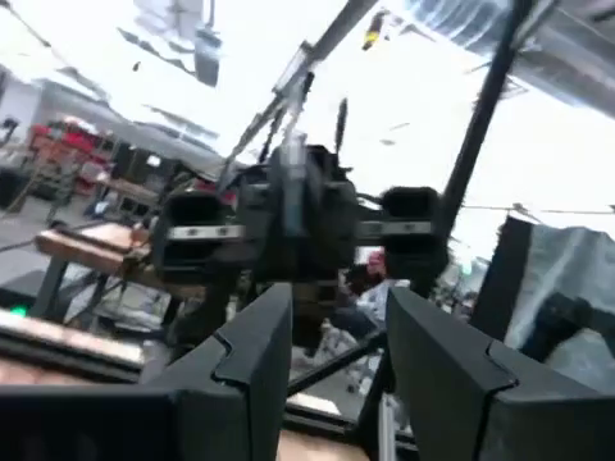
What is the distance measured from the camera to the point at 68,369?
650 millimetres

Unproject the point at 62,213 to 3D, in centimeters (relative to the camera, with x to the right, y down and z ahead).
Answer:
(-295.5, -20.8, 498.9)

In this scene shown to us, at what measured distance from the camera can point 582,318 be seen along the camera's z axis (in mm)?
852

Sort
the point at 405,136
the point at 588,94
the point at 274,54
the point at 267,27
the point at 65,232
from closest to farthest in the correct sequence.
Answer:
the point at 65,232 → the point at 588,94 → the point at 267,27 → the point at 274,54 → the point at 405,136

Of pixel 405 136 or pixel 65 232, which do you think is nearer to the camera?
pixel 65 232

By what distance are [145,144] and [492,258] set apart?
424.9 cm

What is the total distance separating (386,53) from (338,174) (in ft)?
12.157

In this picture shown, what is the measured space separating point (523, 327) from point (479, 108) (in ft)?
6.126

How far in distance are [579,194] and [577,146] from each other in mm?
657

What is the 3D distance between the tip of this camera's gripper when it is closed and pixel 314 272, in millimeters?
148

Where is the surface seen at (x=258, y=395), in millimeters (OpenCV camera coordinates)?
(-7, 25, 62)

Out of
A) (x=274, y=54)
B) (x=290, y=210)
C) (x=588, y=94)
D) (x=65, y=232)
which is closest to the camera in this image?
(x=290, y=210)

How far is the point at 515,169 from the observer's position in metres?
4.147

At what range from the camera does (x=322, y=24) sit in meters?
2.493

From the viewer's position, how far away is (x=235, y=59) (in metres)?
4.469

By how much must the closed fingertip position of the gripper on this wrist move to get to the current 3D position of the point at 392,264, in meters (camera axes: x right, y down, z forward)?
(0.042, 0.001, 0.150)

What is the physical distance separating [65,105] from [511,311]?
5.202m

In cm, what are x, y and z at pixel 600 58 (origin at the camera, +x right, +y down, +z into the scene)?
(170.7, -100.4, 238.8)

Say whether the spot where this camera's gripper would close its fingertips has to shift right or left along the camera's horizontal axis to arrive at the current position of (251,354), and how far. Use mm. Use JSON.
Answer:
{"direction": "left", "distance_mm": 20}

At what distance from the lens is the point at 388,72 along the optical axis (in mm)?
3841

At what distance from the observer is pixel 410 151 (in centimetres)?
453.8

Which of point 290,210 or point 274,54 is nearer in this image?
point 290,210

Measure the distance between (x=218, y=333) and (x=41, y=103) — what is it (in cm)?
597.3

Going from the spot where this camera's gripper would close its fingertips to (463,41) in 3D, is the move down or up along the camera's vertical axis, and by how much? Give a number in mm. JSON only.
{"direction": "up", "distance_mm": 1176}

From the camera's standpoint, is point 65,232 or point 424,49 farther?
point 424,49

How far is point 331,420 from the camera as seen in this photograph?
0.798 m

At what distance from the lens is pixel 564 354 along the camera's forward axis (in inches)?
88.93
